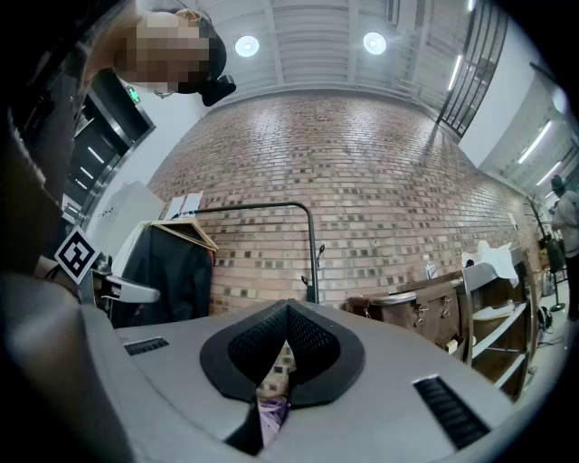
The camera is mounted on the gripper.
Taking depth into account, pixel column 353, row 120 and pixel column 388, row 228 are 183.0 cm apart.
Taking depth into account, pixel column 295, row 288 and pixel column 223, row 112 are 416.4 cm apart.
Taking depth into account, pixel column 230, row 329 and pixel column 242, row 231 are 94.8 cm apart.
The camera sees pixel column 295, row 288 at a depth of 75.3 cm.
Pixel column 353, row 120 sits 161.3 cm from the camera.
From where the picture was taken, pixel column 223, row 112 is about 260.0 cm away.
